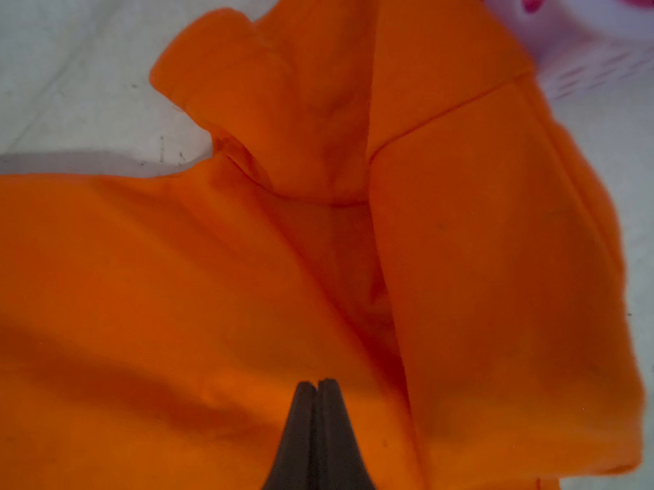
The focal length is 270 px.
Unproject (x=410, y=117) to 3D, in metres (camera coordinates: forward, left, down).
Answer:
(0.088, -0.026, -0.038)

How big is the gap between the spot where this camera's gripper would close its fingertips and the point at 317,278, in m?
0.046

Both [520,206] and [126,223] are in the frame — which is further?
[126,223]

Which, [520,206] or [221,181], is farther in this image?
[221,181]

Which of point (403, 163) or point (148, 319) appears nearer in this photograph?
point (403, 163)

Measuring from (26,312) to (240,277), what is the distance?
0.097 m

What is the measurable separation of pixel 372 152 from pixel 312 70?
2.32 inches

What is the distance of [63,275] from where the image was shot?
117mm

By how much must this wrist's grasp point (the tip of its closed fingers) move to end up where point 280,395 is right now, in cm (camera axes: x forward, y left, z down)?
(2.1, 1.6, 1.1)

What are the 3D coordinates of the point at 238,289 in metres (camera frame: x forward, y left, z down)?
(0.119, 0.039, 0.018)

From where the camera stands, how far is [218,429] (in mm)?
119

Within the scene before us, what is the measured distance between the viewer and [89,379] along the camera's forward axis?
0.117 meters

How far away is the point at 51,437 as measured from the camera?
0.369ft

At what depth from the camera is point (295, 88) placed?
0.124 metres

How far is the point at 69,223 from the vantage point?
11.6 cm

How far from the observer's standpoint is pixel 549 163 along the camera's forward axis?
7.7 cm

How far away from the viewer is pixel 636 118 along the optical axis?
14.9 cm

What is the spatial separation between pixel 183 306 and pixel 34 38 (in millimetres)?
141

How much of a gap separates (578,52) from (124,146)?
0.167m

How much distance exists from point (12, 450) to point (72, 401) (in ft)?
0.098

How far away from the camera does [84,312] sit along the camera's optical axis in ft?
0.389

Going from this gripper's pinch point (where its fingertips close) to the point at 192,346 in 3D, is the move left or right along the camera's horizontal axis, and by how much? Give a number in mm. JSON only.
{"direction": "left", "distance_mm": 55}

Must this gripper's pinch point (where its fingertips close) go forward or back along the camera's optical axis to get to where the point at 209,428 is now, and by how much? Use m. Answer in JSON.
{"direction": "forward", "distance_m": 0.023}

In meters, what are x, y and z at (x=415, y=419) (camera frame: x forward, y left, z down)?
(0.100, -0.031, 0.058)
